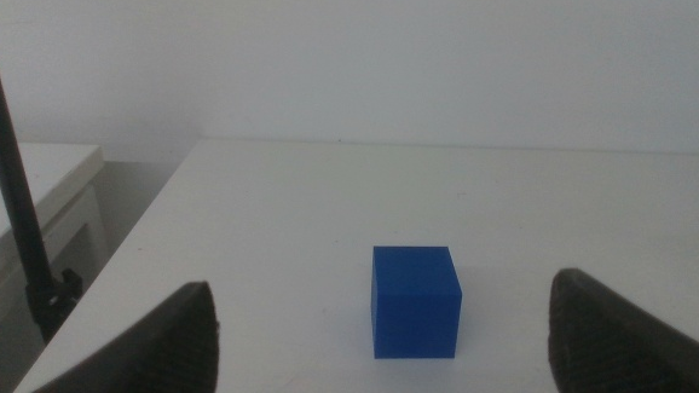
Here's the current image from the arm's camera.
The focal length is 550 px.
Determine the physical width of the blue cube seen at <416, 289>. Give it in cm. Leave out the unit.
5
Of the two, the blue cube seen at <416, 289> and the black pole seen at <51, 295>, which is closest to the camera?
blue cube
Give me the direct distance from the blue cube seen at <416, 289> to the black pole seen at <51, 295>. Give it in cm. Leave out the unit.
35
